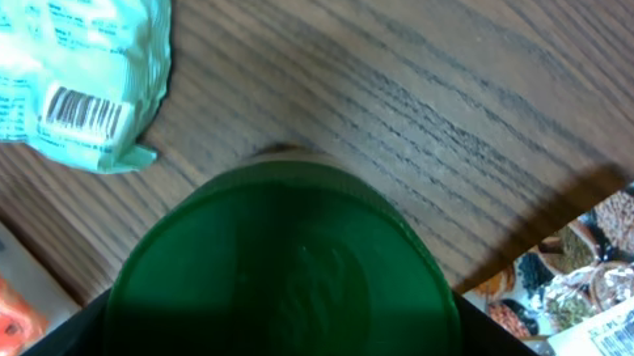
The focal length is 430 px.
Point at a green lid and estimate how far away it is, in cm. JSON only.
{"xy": [280, 295], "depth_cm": 7.0}
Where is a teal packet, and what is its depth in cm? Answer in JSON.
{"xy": [25, 18], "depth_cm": 13.1}
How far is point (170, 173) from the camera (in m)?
0.16
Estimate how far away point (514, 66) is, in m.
0.15
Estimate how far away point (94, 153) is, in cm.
13.7
